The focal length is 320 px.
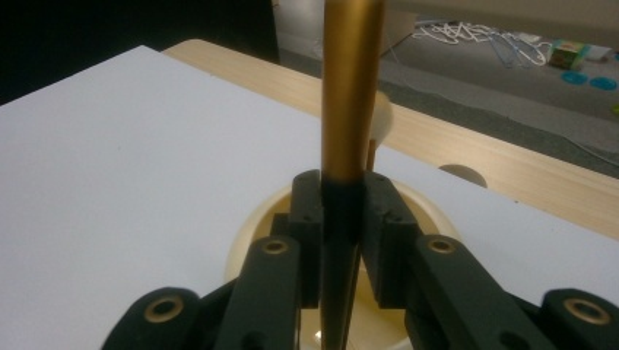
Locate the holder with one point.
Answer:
(251, 234)

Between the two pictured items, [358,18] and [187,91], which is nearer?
[358,18]

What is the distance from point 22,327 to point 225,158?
19.8cm

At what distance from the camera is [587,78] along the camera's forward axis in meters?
1.613

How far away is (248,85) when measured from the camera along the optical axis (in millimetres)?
464

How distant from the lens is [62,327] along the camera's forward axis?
0.709 ft

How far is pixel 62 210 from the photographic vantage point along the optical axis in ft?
0.957

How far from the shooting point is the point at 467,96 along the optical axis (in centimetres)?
157.8

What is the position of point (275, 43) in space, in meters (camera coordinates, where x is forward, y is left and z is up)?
(1.408, 0.150, 0.587)

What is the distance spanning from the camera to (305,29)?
7.297 ft

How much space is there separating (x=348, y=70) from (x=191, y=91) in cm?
40.2

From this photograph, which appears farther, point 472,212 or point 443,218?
point 472,212

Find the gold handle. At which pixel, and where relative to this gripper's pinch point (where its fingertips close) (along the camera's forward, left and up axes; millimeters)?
(352, 88), offset (-42, -1, 26)

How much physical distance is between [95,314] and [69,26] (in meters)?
0.752

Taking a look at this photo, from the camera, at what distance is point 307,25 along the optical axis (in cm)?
227.5

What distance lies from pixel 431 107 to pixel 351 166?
161.2 cm

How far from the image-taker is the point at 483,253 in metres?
0.231

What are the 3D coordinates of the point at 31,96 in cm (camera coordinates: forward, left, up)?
(44.3, 39.0, 11.0)

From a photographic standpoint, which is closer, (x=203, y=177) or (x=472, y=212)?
(x=472, y=212)
